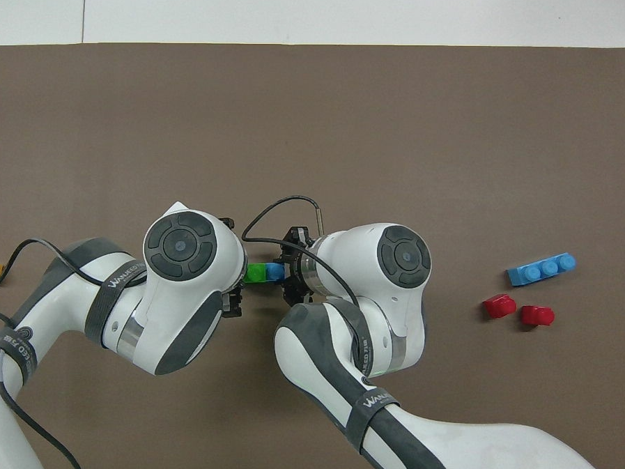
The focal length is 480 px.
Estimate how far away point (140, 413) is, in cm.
82.3
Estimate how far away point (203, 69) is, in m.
0.892
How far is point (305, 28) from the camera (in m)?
0.909
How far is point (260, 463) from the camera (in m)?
0.813
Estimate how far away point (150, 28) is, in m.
0.910
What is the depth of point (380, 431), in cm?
42.1
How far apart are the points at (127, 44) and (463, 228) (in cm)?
70.8
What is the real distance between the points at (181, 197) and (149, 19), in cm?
35.1
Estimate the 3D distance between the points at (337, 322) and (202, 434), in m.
0.435
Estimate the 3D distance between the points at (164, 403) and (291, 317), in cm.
41.8
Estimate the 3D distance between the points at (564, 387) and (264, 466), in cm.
53.7
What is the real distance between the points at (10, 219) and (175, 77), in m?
0.397
